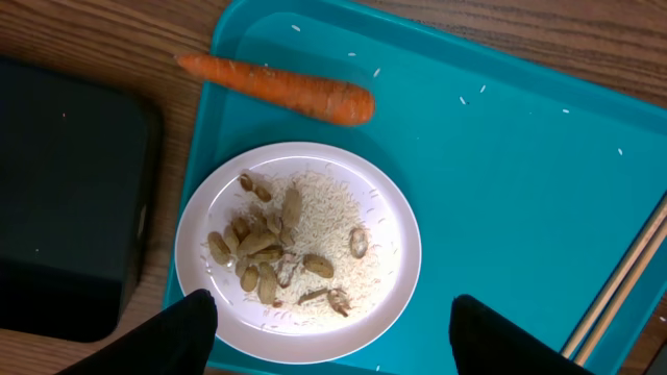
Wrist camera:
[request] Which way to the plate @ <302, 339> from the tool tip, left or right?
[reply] left
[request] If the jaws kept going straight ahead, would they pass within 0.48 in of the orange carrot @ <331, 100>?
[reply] no
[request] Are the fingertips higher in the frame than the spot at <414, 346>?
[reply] yes
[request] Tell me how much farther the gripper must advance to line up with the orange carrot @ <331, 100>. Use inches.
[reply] 6.0 in
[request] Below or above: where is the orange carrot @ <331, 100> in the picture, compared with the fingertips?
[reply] above
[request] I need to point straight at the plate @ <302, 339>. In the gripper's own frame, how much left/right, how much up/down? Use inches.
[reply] left by 1.1 in / down by 6.8 in
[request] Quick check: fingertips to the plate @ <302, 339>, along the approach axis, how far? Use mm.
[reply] 133 mm
